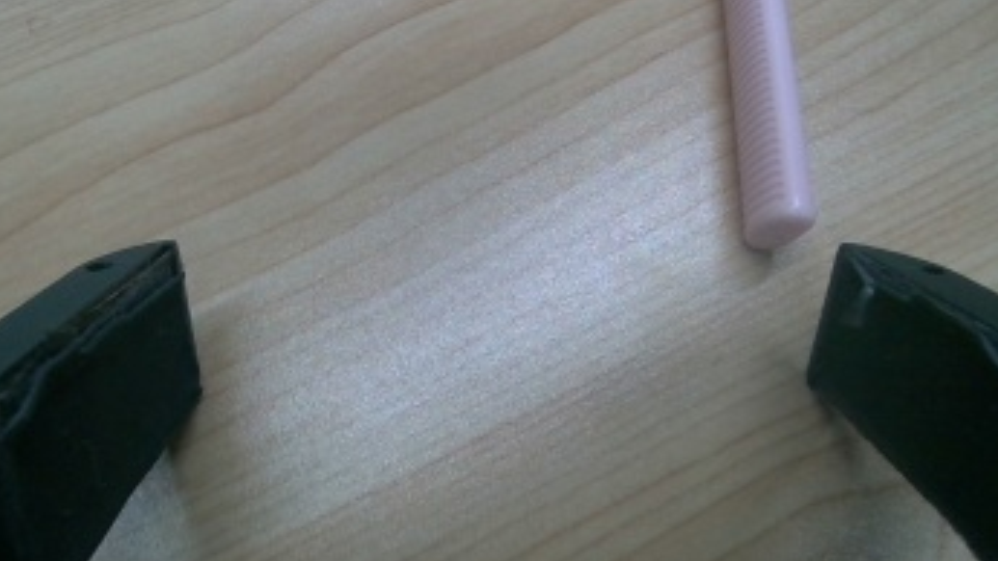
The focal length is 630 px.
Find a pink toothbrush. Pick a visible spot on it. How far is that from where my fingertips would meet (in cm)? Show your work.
Where the fingertips would meet: pixel (519, 286), depth ≈ 11.2 cm
Pink toothbrush: pixel (765, 88), depth ≈ 10.7 cm
Ahead = object depth - fingertip depth = 10.7 - 11.2 = -0.5 cm
Right of the fingertips ≈ 4.2 cm
Down from the fingertips ≈ -3.4 cm
Distance = √(ahead² + right² + down²) = √((-0.5)² + 4.2² + (-3.4)²) = 5.4 cm
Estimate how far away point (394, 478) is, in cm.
9.2
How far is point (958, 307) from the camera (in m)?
0.065
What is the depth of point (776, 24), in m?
0.112
